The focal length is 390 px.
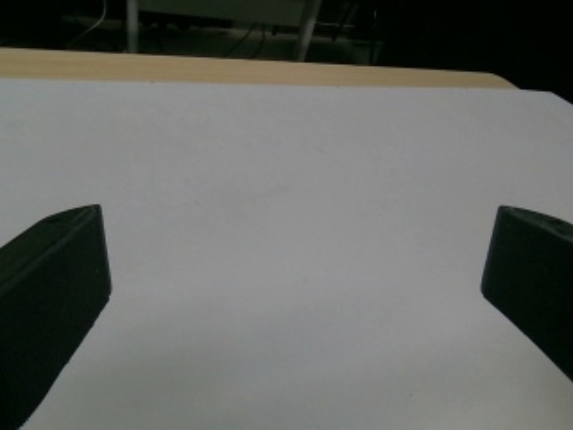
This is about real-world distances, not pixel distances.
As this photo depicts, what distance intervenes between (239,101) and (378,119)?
0.144 metres

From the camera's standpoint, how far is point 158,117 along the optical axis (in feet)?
1.005

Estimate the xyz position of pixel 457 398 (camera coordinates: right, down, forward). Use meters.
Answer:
(0.086, 0.093, 0.199)

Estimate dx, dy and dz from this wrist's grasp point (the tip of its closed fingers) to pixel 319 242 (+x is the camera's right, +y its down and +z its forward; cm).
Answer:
(1.6, 1.6, 14.0)

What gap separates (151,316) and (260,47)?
79.99 inches

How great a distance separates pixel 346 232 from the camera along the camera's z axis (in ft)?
0.873

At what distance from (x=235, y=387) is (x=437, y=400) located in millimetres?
102

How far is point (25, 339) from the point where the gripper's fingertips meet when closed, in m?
0.072

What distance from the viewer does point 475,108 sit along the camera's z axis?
1.588ft

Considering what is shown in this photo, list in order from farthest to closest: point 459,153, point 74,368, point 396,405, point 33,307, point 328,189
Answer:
point 459,153, point 328,189, point 396,405, point 74,368, point 33,307

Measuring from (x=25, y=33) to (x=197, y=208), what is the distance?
5.027 ft

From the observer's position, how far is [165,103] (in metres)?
0.323

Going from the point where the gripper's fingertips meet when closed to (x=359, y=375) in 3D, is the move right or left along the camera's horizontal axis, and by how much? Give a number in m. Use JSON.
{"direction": "right", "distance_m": 0.031}

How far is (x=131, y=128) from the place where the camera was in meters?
0.288

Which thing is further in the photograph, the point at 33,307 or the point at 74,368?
the point at 74,368

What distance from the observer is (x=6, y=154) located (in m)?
0.236

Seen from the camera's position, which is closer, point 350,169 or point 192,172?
point 192,172

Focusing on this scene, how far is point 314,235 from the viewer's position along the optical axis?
0.841 feet

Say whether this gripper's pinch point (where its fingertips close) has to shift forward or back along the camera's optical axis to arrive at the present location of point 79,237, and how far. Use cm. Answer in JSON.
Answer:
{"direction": "back", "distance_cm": 3.7}

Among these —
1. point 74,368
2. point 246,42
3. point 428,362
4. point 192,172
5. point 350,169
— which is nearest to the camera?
point 74,368

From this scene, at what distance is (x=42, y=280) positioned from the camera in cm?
6.4

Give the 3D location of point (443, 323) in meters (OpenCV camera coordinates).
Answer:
(0.092, 0.064, 0.232)

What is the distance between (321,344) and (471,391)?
0.082 m

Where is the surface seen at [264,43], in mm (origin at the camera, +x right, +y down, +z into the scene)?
(-120, -904, 2047)

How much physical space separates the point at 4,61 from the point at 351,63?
202.7 cm

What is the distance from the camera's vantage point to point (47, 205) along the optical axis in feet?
0.714

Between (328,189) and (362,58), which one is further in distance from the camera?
(362,58)
